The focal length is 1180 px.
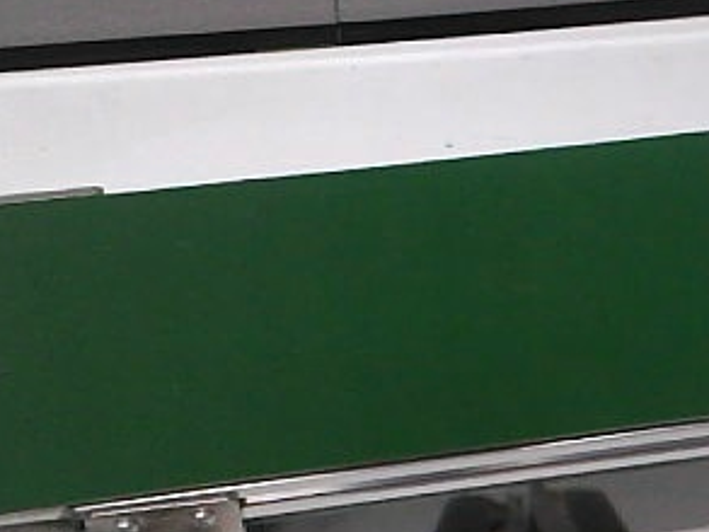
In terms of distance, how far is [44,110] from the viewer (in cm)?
65.0

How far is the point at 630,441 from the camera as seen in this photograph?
1.294 feet

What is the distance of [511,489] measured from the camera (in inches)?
16.10

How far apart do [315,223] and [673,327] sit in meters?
0.148

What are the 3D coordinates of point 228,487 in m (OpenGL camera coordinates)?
(-0.041, -0.073, -0.397)

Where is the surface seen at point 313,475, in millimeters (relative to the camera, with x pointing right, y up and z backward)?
(-13, -69, -397)

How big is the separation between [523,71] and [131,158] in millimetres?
210

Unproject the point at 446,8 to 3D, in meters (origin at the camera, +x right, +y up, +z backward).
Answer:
(0.051, 0.143, -0.665)

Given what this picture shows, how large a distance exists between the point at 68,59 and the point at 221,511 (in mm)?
356

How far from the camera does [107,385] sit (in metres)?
0.431

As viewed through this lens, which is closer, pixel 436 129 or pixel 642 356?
pixel 642 356

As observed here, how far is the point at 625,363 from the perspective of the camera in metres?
0.413

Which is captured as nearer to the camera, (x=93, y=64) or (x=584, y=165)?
(x=584, y=165)

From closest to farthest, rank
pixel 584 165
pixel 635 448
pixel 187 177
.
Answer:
pixel 635 448, pixel 584 165, pixel 187 177

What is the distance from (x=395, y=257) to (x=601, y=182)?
9.2 centimetres

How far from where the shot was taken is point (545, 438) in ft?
1.297

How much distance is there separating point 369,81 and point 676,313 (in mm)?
274

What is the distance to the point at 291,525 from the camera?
463 millimetres

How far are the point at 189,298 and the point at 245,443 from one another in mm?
73

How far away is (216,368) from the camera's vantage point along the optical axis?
0.432 metres

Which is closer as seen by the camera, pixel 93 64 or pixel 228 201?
pixel 228 201

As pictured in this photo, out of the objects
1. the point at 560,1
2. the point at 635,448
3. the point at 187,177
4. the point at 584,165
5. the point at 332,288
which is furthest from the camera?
the point at 560,1

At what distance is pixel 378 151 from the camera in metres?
0.610
